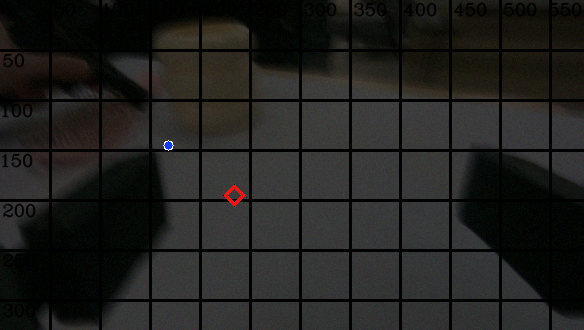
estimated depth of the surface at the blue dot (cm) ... 30.9
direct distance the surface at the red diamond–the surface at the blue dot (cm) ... 12.2
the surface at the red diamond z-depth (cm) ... 23.3
